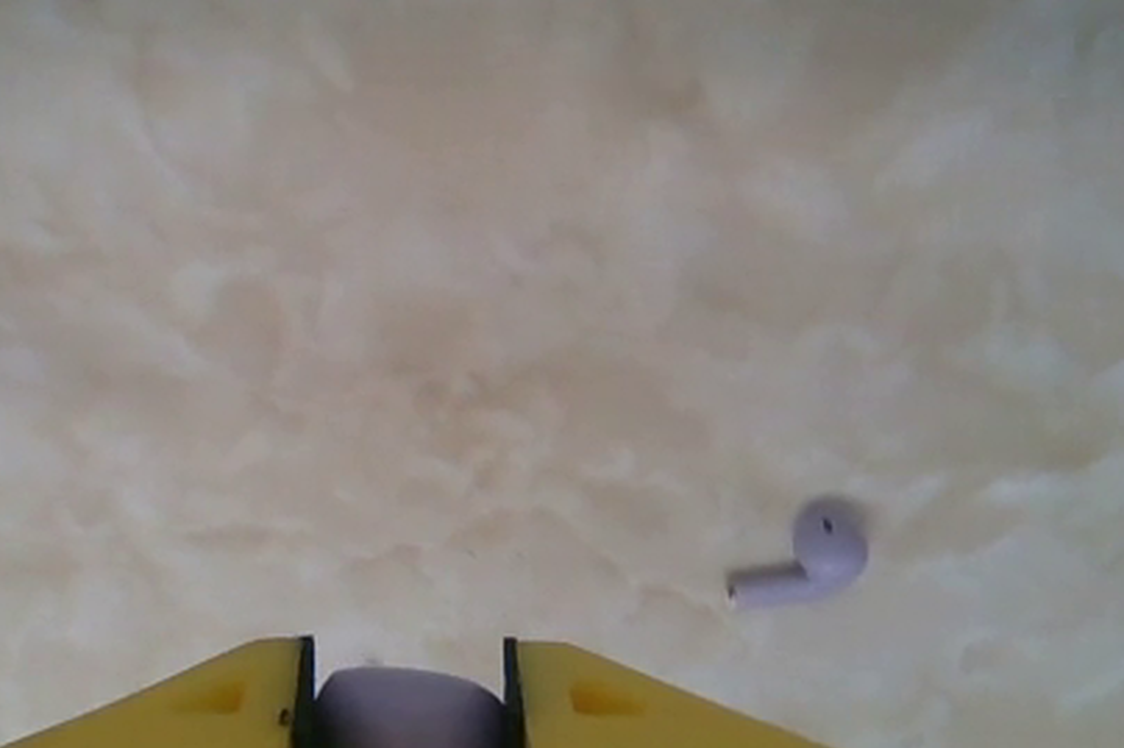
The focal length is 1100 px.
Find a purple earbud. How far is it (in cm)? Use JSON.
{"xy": [830, 532], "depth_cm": 24.3}
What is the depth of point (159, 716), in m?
0.076
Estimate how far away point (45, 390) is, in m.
0.277
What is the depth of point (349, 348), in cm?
26.7
